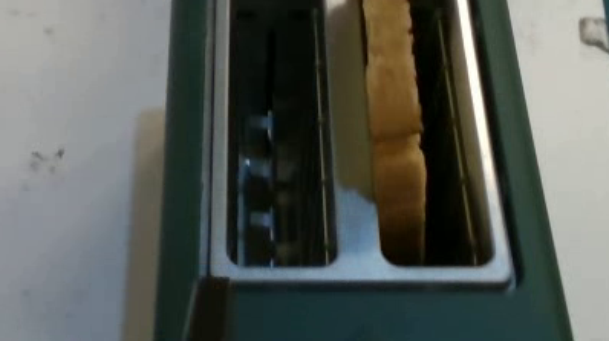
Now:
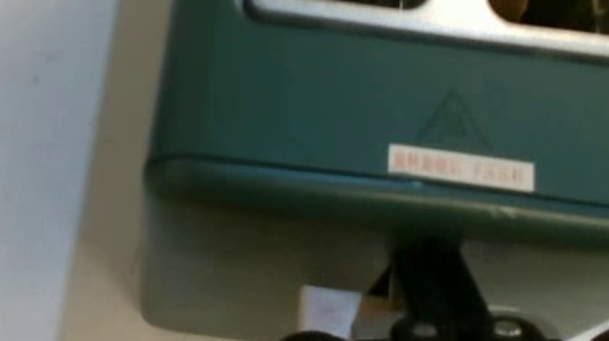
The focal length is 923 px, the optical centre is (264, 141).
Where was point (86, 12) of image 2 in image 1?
[104, 253]
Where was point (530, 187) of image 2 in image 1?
out of view
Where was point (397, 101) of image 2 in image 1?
[322, 337]
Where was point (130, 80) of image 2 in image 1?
[145, 305]
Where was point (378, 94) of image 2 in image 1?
[309, 333]
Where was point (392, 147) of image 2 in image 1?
out of view
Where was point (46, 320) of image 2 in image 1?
out of view
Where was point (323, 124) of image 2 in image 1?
out of view
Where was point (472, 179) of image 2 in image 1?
out of view
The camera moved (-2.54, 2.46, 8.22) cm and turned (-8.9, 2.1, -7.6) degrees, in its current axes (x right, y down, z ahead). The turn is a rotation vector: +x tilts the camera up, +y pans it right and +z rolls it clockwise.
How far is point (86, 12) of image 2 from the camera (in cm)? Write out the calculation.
Same point in image 1: (104, 253)
Lens distortion: small
With the camera's turn undone = (104, 253) rotated by (8.9, -2.1, 7.6) degrees = (66, 85)
Shift in y = 85 - 12 = 73 px
Pixels from centre = 85 - 141 = -56 px
Depth = (focal length * move down - pixels from centre * move ahead) / shift = (923 * 2.46 - (-56) * 8.22) / 73 = (2270.58 - (-460.32)) / 73 = 2730.9 / 73 = 37.4 cm
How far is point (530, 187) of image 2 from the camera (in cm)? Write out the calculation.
Same point in image 1: out of view, so can't triangulate
Estimated depth ≈ 18.9 cm
